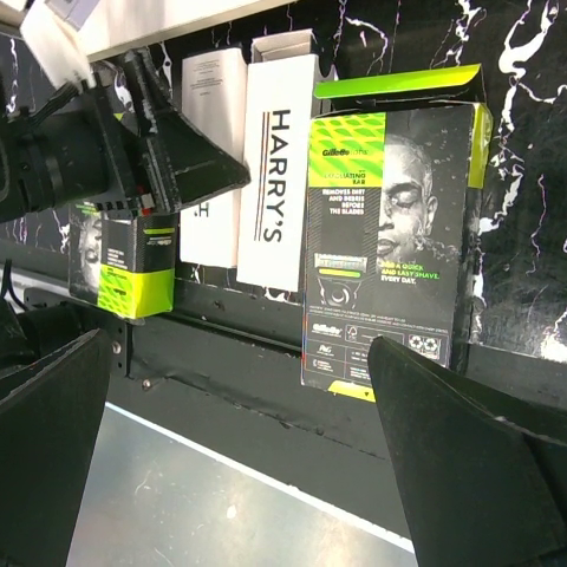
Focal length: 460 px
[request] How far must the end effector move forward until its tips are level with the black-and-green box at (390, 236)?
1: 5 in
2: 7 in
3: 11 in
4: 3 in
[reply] 1: 5 in
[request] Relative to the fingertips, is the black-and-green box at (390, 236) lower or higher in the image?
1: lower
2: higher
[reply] 2: higher
